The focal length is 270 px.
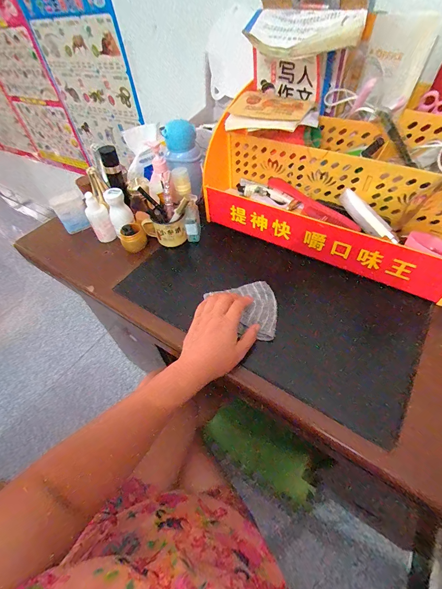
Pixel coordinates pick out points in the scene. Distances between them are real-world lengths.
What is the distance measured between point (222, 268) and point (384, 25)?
530 mm

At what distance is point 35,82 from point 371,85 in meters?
1.19

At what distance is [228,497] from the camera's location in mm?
483

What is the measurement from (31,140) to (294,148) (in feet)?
4.18

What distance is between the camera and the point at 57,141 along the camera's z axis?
1.22m

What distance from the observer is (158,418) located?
389mm

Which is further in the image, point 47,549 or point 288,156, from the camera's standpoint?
point 288,156

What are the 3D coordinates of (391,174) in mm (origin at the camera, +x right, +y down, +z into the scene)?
(294, -208, 472)

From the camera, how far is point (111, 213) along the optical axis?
0.58m

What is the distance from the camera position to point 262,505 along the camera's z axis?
0.90 m

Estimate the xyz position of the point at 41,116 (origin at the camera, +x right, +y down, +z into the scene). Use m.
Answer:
(-0.746, -0.742, 1.136)

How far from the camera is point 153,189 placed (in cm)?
62.6

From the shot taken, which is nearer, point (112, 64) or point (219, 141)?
point (219, 141)

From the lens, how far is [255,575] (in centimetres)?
35.7

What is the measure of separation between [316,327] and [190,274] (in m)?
0.33

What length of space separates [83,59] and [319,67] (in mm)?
785

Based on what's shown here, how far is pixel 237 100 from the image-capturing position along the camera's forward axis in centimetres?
54.2

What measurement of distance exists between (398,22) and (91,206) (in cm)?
62.3

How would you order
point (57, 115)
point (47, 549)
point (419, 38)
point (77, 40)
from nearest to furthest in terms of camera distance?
point (47, 549) → point (419, 38) → point (77, 40) → point (57, 115)

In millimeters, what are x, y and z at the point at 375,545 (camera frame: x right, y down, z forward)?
(448, 727, 790)

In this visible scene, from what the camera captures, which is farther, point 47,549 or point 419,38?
point 419,38

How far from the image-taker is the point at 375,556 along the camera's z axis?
2.547 ft

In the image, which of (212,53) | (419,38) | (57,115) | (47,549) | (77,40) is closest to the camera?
(47,549)
